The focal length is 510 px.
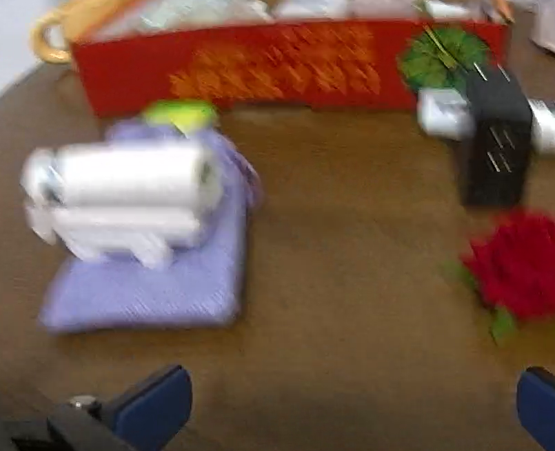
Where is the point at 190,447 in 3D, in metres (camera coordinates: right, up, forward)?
(-0.034, -0.081, 0.176)

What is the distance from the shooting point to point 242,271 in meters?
0.243

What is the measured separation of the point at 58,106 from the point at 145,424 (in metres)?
0.422

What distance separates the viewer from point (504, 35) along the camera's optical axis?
282mm

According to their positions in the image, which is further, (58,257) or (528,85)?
(528,85)

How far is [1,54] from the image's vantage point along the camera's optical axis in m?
0.830

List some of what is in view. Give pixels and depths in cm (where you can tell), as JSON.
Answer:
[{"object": "white pump bottle", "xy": [122, 194], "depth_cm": 22.0}, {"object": "red cardboard box", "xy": [287, 74], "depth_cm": 34.2}, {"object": "green packet", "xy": [180, 113]}, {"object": "black block", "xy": [496, 139], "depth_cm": 22.0}, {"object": "purple cloth", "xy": [149, 291], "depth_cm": 22.5}, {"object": "red rose", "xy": [538, 267], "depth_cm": 17.6}]

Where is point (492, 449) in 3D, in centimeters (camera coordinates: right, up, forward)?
(7.2, -7.8, 15.4)

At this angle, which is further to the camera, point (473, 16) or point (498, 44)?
point (473, 16)

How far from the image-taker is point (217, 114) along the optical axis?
374 mm

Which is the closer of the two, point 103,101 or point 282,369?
point 282,369

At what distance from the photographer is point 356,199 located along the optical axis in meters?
0.272

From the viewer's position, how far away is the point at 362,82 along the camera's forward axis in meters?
0.332

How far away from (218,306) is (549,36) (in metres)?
0.380

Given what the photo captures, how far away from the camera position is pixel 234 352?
0.206 metres

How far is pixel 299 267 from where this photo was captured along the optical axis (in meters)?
0.239

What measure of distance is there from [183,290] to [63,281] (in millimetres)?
70

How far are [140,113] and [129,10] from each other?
11.8cm
